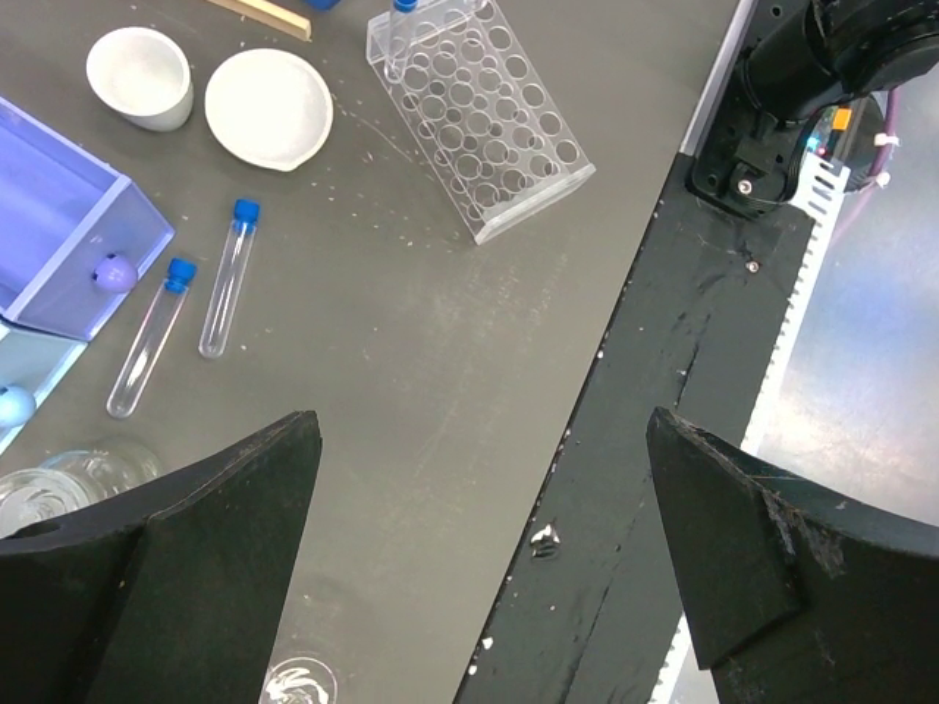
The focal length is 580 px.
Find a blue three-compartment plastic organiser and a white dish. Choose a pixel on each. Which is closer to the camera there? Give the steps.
Blue three-compartment plastic organiser: at (82, 235), depth ≈ 23.4 cm
White dish: at (269, 101), depth ≈ 31.5 cm
Comparison: 23.4 < 31.5
Closer: blue three-compartment plastic organiser
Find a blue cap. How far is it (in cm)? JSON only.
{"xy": [245, 209], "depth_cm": 31.1}
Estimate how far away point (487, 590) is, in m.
0.34
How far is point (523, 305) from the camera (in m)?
0.36
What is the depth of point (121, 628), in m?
0.07
